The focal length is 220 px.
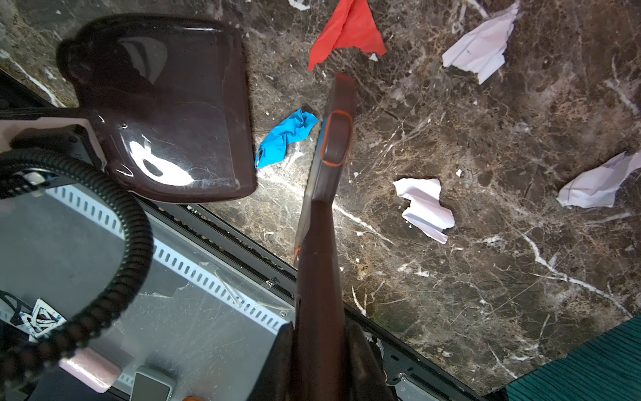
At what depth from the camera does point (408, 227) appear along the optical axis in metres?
0.287

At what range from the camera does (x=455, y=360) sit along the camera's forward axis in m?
0.364

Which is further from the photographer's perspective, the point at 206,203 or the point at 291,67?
the point at 206,203

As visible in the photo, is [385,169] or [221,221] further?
[221,221]

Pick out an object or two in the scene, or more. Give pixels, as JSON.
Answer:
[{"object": "white scrap", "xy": [600, 184]}, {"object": "brush", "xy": [333, 145]}]

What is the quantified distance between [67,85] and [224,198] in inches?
8.59

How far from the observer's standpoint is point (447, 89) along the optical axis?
22.5cm

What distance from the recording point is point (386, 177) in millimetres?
266

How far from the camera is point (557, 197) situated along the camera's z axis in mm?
246

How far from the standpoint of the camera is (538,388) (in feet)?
1.280

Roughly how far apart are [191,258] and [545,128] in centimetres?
46.3

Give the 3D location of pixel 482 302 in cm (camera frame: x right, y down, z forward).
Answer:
(23.1, 12.4, 31.6)

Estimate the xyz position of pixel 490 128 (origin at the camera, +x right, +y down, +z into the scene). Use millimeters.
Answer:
(180, -78, 234)

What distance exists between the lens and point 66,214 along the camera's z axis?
1.111ft

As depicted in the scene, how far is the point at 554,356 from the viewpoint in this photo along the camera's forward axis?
33.7 centimetres

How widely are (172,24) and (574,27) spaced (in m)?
0.351

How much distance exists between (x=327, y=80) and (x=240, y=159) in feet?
0.423

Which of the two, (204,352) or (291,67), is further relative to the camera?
(204,352)
